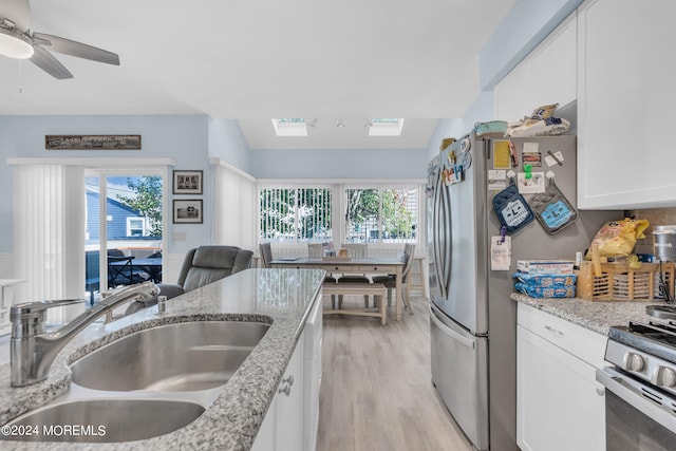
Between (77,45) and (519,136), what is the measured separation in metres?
2.82

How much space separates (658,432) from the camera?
0.90m

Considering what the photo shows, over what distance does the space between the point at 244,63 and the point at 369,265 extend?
2.76 metres

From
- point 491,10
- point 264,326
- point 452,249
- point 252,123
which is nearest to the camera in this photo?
point 264,326

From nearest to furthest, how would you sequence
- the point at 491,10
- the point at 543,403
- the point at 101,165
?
the point at 543,403 < the point at 491,10 < the point at 101,165

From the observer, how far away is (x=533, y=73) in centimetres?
212

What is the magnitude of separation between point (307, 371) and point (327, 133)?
190 inches

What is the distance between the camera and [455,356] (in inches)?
77.6

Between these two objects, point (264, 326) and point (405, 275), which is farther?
point (405, 275)

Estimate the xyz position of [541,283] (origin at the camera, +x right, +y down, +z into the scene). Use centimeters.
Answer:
(101, 29, 161)

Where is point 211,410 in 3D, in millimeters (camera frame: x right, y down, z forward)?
(-212, 311, 545)

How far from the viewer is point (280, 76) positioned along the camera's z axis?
11.0ft

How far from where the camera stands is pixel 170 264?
4078 mm

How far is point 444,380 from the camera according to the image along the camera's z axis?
7.14ft

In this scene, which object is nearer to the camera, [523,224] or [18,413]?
[18,413]

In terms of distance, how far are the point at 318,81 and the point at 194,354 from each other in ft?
10.0

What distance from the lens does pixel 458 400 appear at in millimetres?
1938

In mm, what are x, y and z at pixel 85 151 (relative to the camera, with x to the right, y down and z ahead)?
(-3202, -936, 4102)

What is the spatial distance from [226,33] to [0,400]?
2943 millimetres

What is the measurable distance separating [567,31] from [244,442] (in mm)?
2364

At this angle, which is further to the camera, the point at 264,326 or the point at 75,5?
the point at 75,5

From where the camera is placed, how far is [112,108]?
398 cm

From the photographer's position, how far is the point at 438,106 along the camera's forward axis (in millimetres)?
3916
